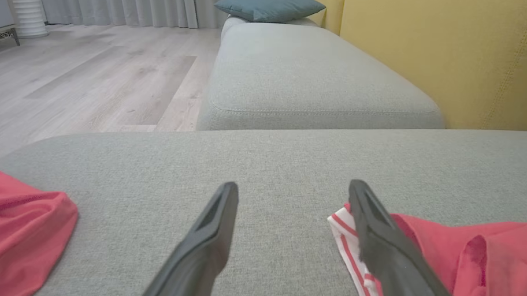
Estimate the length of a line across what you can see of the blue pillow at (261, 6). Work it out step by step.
Physical size: about 65.0 cm
Edge pixels: (215, 6), (324, 6)
Size in pixels = 324 - 215 = 109 px
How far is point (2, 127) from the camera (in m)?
1.093
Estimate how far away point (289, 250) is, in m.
0.220
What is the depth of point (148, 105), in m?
1.367
